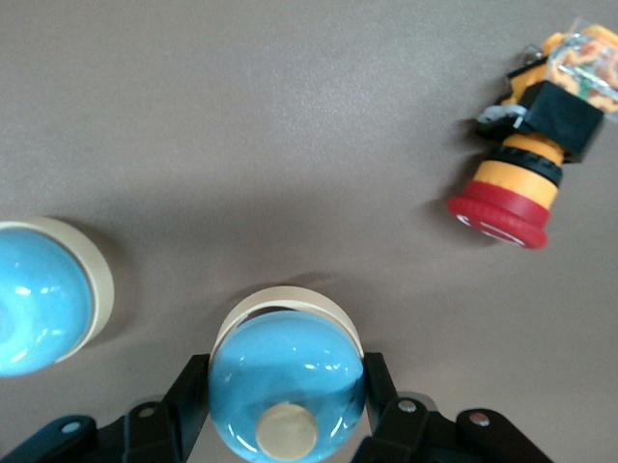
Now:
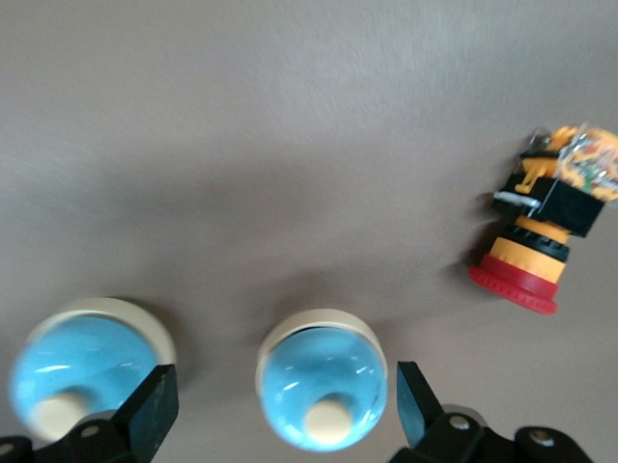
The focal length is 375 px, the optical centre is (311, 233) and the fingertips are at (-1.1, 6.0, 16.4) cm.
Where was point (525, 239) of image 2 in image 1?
[512, 157]
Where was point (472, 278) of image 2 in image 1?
[453, 211]
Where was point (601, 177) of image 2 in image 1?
[599, 84]
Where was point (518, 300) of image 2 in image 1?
[503, 225]
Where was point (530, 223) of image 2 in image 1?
[518, 140]
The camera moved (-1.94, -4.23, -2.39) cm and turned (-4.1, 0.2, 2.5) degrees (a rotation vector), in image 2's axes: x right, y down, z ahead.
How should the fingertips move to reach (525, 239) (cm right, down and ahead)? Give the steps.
Same point in image 1: (512, 157)
Lens distortion: small
With the camera's turn undone = (512, 157) rotated by (4.1, -0.2, -2.5) degrees = (510, 120)
Shift in y = 120 - 239 = -119 px
Pixels from centre = 120 - 233 = -113 px
Depth = (focal length * move down - pixels from centre * move ahead) / shift = (375 * (-4.23) - (-113) * (-2.39)) / (-119) = (-1586.25 - 270.07) / (-119) = -1856.32 / (-119) = 15.6 cm
Right of the camera = (x - centre x) * depth / focal length = (525 - 311) * 15.6 / 375 = 8.9 cm
Down from the camera = (y - centre y) * depth / focal length = (239 - 233) * 15.6 / 375 = 0.2 cm
From the fingertips = (right, down, depth) - fingertips = (8.9, 0.2, 15.6) - (-1.1, 6.0, 16.4) = (10.0, -5.8, -0.8) cm
Would closing now pinch that exact spot? no
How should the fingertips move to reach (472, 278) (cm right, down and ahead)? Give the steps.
Same point in image 1: (453, 211)
Lens distortion: small
With the camera's turn undone = (453, 211) rotated by (4.1, -0.2, -2.5) degrees = (451, 178)
Shift in y = 178 - 278 = -100 px
Pixels from centre = 178 - 233 = -55 px
Depth = (focal length * move down - pixels from centre * move ahead) / shift = (375 * (-4.23) - (-55) * (-2.39)) / (-100) = (-1586.25 - 131.45) / (-100) = -1717.7 / (-100) = 17.2 cm
Right of the camera = (x - centre x) * depth / focal length = (472 - 311) * 17.2 / 375 = 7.4 cm
Down from the camera = (y - centre y) * depth / focal length = (278 - 233) * 17.2 / 375 = 2.1 cm
From the fingertips = (right, down, depth) - fingertips = (7.4, 2.1, 17.2) - (-1.1, 6.0, 16.4) = (8.5, -3.9, 0.8) cm
Would closing now pinch that exact spot? no
